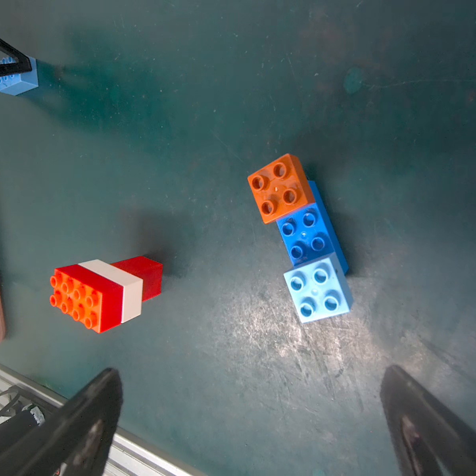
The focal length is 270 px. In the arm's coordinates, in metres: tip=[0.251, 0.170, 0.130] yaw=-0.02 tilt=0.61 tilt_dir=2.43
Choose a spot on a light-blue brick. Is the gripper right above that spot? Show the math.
Light-blue brick: pixel (317, 288)
Spot straight below the gripper: (305, 312)
Gap right in the image ~ 0.007 m
Gap up in the image ~ 0.014 m
Image right, in the arm's axes = (cos(yaw), sin(yaw)) = (cos(-0.02), sin(-0.02)) = (1.000, -0.020)
Image up, in the arm's axes = (-sin(yaw), cos(yaw)) = (0.020, 1.000)
Move = gap right * image right + gap up * image up = 0.007 * (1.000, -0.020) + 0.014 * (0.020, 1.000) = (0.007, 0.014) m
New position = tip + move = (0.251, 0.170) + (0.007, 0.014) = (0.258, 0.184) m
Distance to move = sqrt(0.007**2 + 0.014**2) = 0.016 m
Lined up (within 0.02 m)? 0.016 < 0.02, so yes
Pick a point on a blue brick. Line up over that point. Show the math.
Blue brick: pixel (308, 235)
Spot straight below the gripper: (305, 312)
Gap right in the image ~ -0.005 m
Gap up in the image ~ 0.042 m
Image right, in the arm's axes = (cos(yaw), sin(yaw)) = (cos(-0.02), sin(-0.02)) = (1.000, -0.020)
Image up, in the arm's axes = (-sin(yaw), cos(yaw)) = (0.020, 1.000)
Move = gap right * image right + gap up * image up = -0.005 * (1.000, -0.020) + 0.042 * (0.020, 1.000) = (-0.004, 0.042) m
New position = tip + move = (0.251, 0.170) + (-0.004, 0.042) = (0.247, 0.212) m
Distance to move = sqrt((-0.004)**2 + 0.042**2) = 0.042 m
Lined up to begin with (within 0.02 m)? 0.042 >= 0.02, so no
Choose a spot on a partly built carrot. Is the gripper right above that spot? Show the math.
Partly built carrot: pixel (106, 288)
Spot straight below the gripper: (305, 312)
Gap right in the image ~ -0.151 m
Gap up in the image ~ 0.000 m
Image right, in the arm's axes = (cos(yaw), sin(yaw)) = (cos(-0.02), sin(-0.02)) = (1.000, -0.020)
Image up, in the arm's axes = (-sin(yaw), cos(yaw)) = (0.020, 1.000)
Move = gap right * image right + gap up * image up = -0.151 * (1.000, -0.020) + 0.000 * (0.020, 1.000) = (-0.151, 0.003) m
New position = tip + move = (0.251, 0.170) + (-0.151, 0.003) = (0.100, 0.173) m
Distance to move = sqrt((-0.151)**2 + 0.003**2) = 0.151 m
Lined up (within 0.02 m)? 0.151 >= 0.02, so no
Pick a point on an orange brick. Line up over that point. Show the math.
Orange brick: pixel (277, 187)
Spot straight below the gripper: (305, 312)
Gap right in the image ~ -0.020 m
Gap up in the image ~ 0.072 m
Image right, in the arm's axes = (cos(yaw), sin(yaw)) = (cos(-0.02), sin(-0.02)) = (1.000, -0.020)
Image up, in the arm's axes = (-sin(yaw), cos(yaw)) = (0.020, 1.000)
Move = gap right * image right + gap up * image up = -0.020 * (1.000, -0.020) + 0.072 * (0.020, 1.000) = (-0.019, 0.072) m
New position = tip + move = (0.251, 0.170) + (-0.019, 0.072) = (0.232, 0.242) m
Distance to move = sqrt((-0.019)**2 + 0.072**2) = 0.074 m
Lined up to begin with (within 0.02 m)? 0.074 >= 0.02, so no
